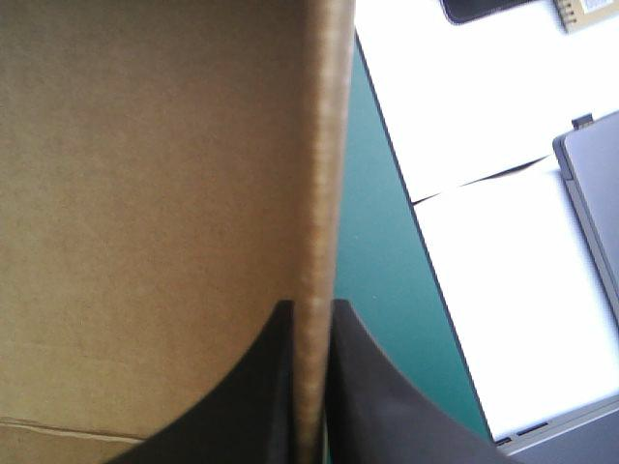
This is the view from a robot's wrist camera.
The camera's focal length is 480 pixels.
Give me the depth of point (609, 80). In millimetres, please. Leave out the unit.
286
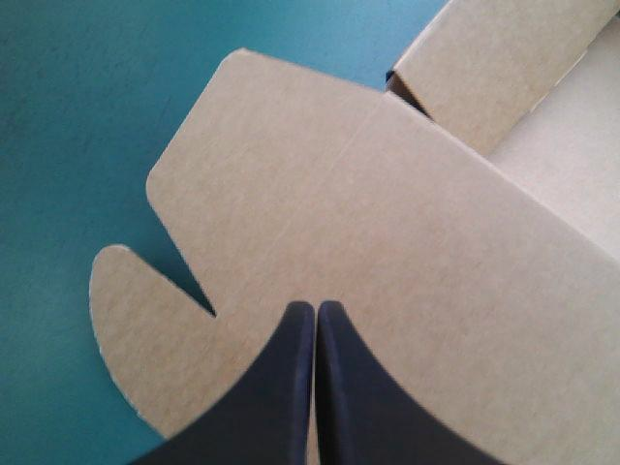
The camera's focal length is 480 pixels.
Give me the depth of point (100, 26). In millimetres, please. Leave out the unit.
415
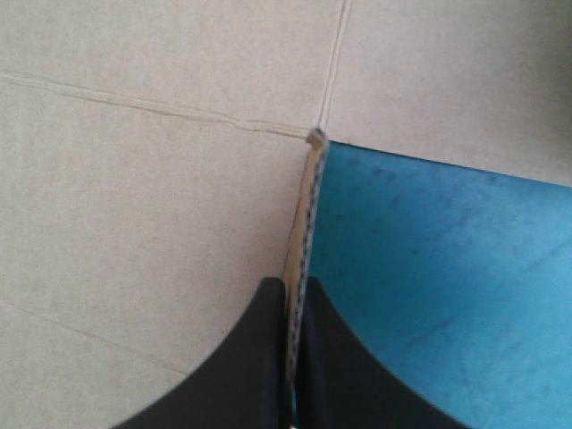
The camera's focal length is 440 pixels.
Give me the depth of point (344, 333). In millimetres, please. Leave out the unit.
89
